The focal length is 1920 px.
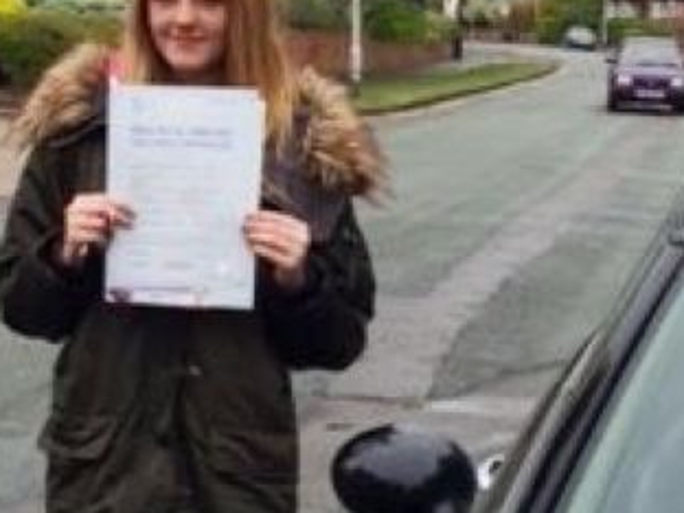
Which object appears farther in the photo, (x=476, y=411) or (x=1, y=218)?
(x=1, y=218)

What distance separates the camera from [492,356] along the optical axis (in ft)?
32.3

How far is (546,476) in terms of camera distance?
2.80m

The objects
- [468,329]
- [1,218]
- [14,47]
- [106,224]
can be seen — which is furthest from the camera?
[14,47]

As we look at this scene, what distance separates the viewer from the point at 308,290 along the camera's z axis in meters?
3.18

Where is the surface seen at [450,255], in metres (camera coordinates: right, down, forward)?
(0.78, -0.01, 13.87)

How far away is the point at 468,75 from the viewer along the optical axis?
178 ft

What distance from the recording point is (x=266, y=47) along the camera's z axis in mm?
3311

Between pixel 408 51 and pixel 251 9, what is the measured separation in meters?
55.7

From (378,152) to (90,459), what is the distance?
73 centimetres

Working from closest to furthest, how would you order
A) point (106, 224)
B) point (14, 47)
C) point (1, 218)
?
point (106, 224) → point (1, 218) → point (14, 47)

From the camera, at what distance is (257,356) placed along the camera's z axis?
3.25 metres

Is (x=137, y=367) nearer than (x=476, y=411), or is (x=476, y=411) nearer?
(x=137, y=367)

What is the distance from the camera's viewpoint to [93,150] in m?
3.27

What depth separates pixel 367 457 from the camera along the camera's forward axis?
10.0 ft

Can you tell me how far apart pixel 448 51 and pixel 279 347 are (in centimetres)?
6858

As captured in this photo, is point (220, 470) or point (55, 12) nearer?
point (220, 470)

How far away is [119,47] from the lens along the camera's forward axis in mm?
3403

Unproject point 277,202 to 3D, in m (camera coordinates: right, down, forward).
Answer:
(-0.11, -0.09, 3.23)

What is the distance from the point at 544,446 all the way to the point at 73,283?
2.79 feet

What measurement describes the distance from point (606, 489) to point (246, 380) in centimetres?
72

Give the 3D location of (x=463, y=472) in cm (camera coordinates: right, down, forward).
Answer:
(19, 34, 304)

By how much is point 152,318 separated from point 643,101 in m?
36.6
